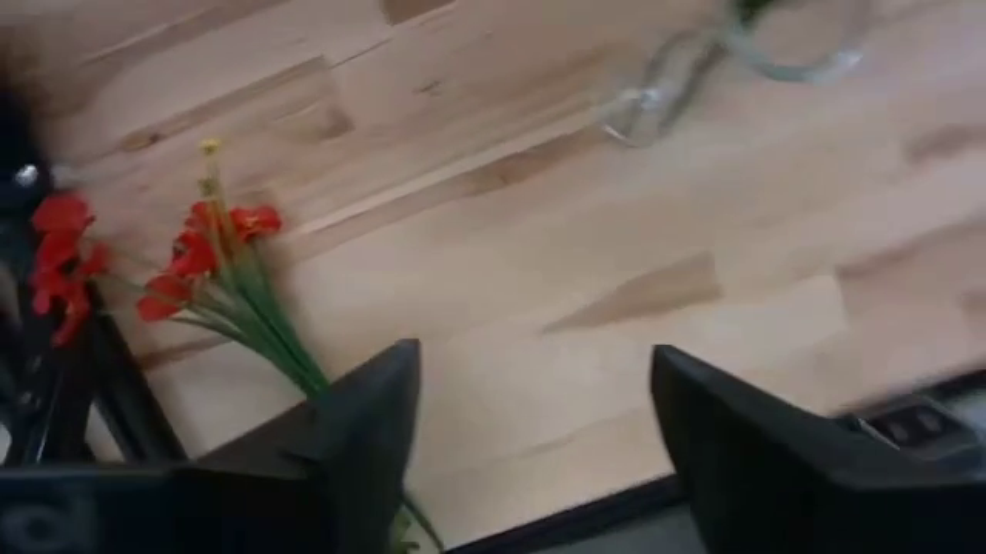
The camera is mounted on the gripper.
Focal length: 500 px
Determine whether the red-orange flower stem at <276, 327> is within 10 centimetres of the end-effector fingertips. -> no
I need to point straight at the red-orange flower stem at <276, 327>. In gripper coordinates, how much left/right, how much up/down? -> left by 14.0 centimetres / down by 7.0 centimetres
